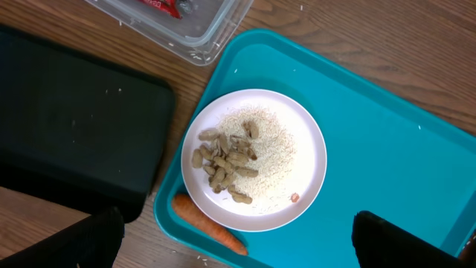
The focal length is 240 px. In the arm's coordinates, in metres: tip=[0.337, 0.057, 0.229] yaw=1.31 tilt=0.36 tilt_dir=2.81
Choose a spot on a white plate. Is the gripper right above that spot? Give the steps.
White plate: pixel (230, 213)
Spot straight below the gripper: (233, 145)
Error right in the image ≈ -0.003 m
Error up in the image ≈ -0.095 m
Image right, in the arm's axes = (cos(yaw), sin(yaw)) = (cos(1.31), sin(1.31)) = (0.258, 0.966)
Image up, in the arm's axes = (-sin(yaw), cos(yaw)) = (-0.966, 0.258)
Move = error right · image right + error up · image up = -0.003 · (0.258, 0.966) + (-0.095) · (-0.966, 0.258) = (0.091, -0.027) m
Goal = tip + move = (0.337, 0.057) + (0.091, -0.027) = (0.428, 0.030) m
Distance to move = √(0.091² + (-0.027)²) = 0.095 m
Lined up (within 0.02 m)? 0.095 ≥ 0.02, so no
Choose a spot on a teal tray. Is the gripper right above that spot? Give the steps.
Teal tray: pixel (400, 175)
Spot straight below the gripper: (233, 145)
Error right in the image ≈ 0.233 m
Error up in the image ≈ -0.041 m
Image right, in the arm's axes = (cos(yaw), sin(yaw)) = (cos(1.31), sin(1.31)) = (0.258, 0.966)
Image up, in the arm's axes = (-sin(yaw), cos(yaw)) = (-0.966, 0.258)
Move = error right · image right + error up · image up = 0.233 · (0.258, 0.966) + (-0.041) · (-0.966, 0.258) = (0.100, 0.214) m
Goal = tip + move = (0.337, 0.057) + (0.100, 0.214) = (0.437, 0.271) m
Distance to move = √(0.100² + 0.214²) = 0.236 m
Lined up (within 0.02 m)? 0.236 ≥ 0.02, so no
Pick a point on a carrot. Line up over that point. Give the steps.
Carrot: pixel (186, 208)
Spot straight below the gripper: (233, 145)
Error right in the image ≈ -0.060 m
Error up in the image ≈ -0.081 m
Image right, in the arm's axes = (cos(yaw), sin(yaw)) = (cos(1.31), sin(1.31)) = (0.258, 0.966)
Image up, in the arm's axes = (-sin(yaw), cos(yaw)) = (-0.966, 0.258)
Move = error right · image right + error up · image up = -0.060 · (0.258, 0.966) + (-0.081) · (-0.966, 0.258) = (0.063, -0.079) m
Goal = tip + move = (0.337, 0.057) + (0.063, -0.079) = (0.400, -0.022) m
Distance to move = √(0.063² + (-0.079)²) = 0.101 m
Lined up to begin with (within 0.02 m)? 0.101 ≥ 0.02, so no
